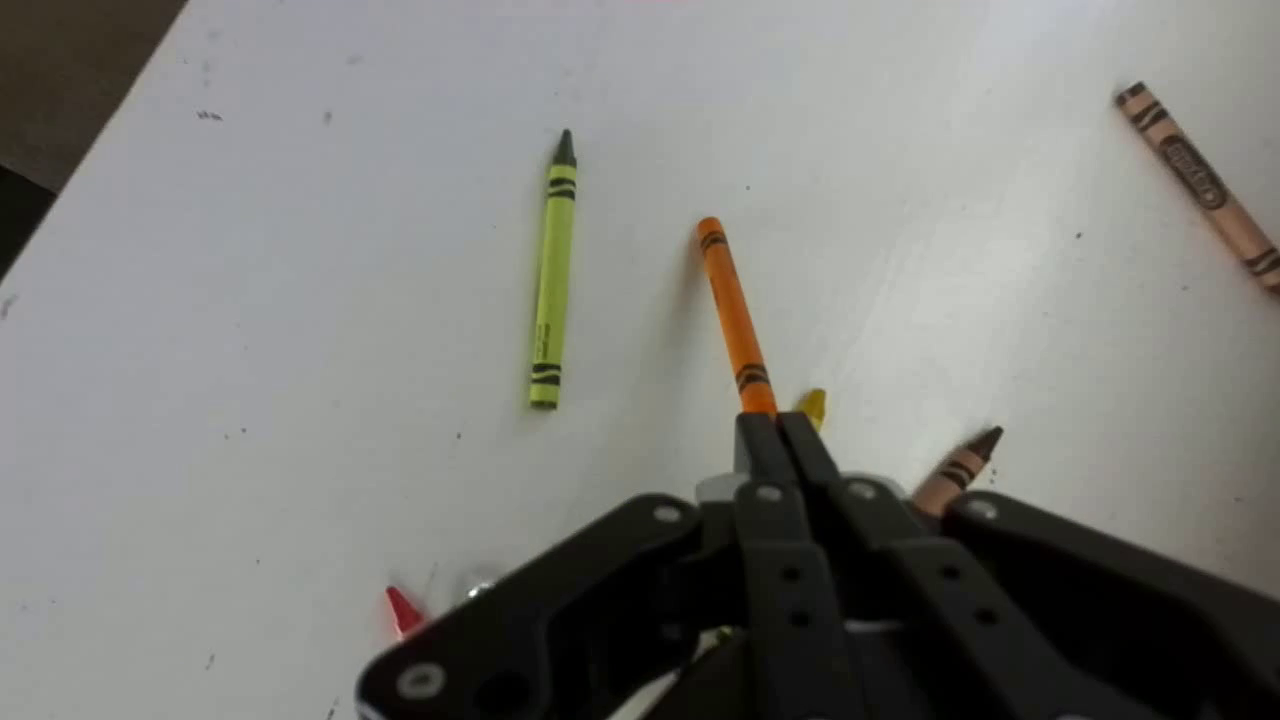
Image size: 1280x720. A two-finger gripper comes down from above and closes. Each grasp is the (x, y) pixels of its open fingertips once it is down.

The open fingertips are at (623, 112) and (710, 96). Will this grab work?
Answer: No

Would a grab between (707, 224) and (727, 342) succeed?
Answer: No

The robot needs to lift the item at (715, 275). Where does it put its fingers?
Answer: [[667, 271], [765, 262]]

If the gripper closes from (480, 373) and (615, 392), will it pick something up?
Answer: Yes

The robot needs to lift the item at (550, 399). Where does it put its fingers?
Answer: [[498, 321], [604, 334]]

